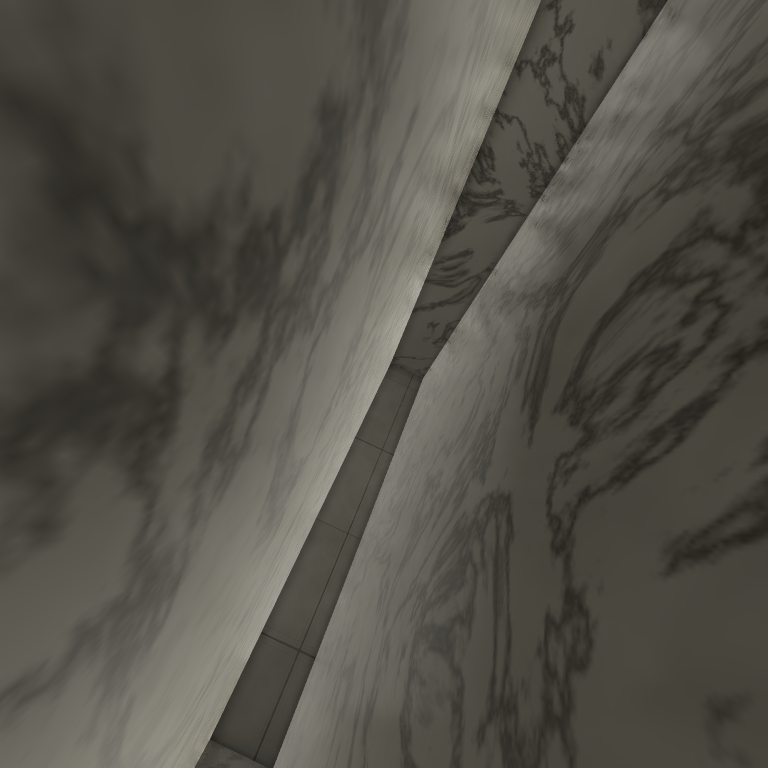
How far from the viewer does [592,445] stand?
0.258 meters

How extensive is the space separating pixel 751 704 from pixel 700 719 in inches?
0.94

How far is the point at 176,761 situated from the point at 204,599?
0.486m

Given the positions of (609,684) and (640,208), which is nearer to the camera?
(609,684)

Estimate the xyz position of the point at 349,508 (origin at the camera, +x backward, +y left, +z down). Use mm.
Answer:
(-1430, 172, 622)

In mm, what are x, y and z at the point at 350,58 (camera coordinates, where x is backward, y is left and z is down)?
(-84, 10, -96)

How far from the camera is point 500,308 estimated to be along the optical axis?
30.77 inches

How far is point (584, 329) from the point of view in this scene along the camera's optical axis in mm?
351

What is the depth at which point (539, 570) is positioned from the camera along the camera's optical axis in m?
0.253

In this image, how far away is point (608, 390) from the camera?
26.9 centimetres

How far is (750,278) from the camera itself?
0.627ft

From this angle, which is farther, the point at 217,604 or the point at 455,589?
the point at 455,589

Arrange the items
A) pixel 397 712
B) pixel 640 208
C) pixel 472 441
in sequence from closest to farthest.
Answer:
pixel 640 208 < pixel 397 712 < pixel 472 441

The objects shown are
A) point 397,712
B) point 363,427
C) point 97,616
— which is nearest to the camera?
point 97,616

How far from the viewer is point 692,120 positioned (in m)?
0.328

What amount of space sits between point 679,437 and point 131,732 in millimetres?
377

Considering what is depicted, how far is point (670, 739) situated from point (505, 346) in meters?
0.544

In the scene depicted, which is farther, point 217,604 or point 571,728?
point 217,604

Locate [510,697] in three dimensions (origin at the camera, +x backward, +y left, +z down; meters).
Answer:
(-0.225, -0.100, 0.247)

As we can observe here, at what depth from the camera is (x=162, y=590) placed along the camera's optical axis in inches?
4.74

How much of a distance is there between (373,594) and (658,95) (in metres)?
1.121

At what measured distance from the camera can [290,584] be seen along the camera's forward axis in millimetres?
1236

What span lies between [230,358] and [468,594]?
1.270ft
